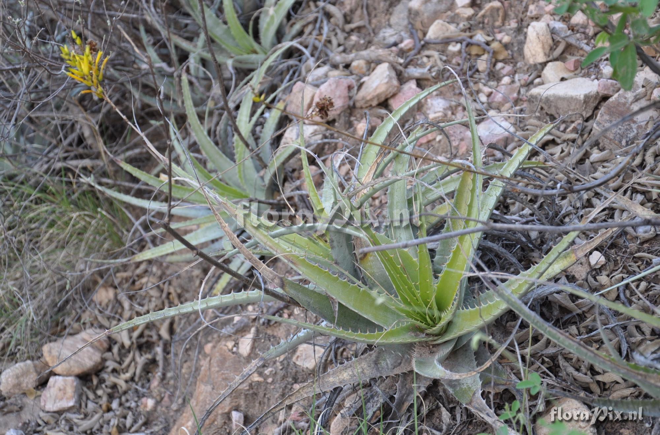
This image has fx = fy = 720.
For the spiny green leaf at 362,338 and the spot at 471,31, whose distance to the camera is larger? The spot at 471,31.
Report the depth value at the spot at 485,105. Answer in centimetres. 134 cm.
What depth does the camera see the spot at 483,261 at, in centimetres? 113 cm.
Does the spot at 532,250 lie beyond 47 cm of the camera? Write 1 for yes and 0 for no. 1
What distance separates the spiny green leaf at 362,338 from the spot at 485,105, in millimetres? 590 mm.
